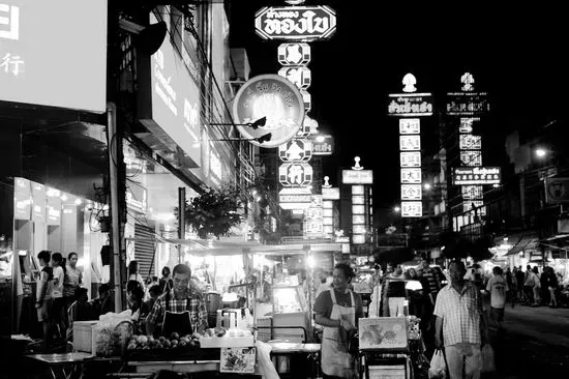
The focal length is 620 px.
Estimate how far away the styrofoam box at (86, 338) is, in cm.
710.5
